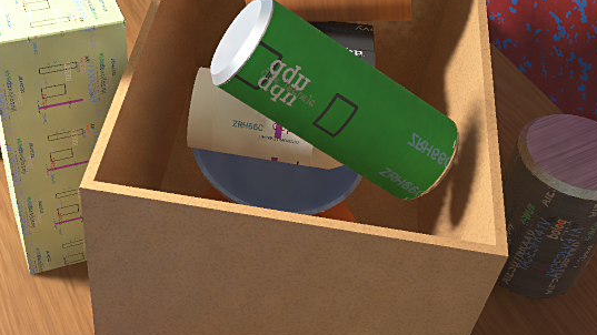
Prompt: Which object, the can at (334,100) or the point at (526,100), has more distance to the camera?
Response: point at (526,100)

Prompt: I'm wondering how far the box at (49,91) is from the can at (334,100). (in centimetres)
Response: 15.5

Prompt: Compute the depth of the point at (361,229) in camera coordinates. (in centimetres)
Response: 39.3

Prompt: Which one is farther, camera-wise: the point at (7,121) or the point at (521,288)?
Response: point at (521,288)

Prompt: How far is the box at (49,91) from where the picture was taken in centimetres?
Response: 44.9

